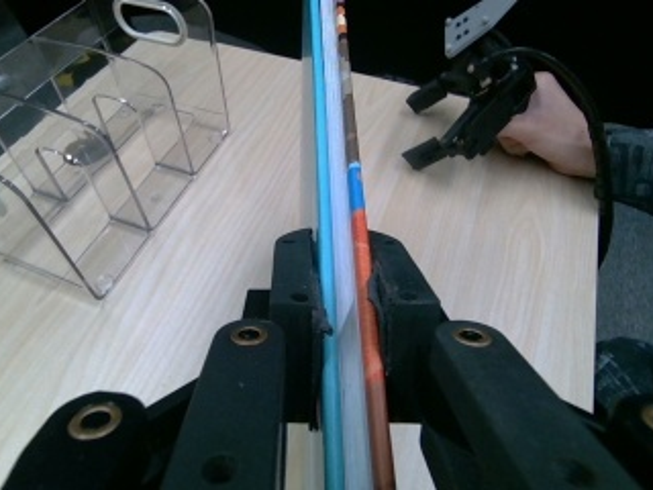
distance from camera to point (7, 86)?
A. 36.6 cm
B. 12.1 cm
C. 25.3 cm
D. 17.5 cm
A. 36.6 cm
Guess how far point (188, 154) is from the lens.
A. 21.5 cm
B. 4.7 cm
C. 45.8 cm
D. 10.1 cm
C. 45.8 cm
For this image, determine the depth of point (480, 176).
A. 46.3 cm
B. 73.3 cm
A. 46.3 cm
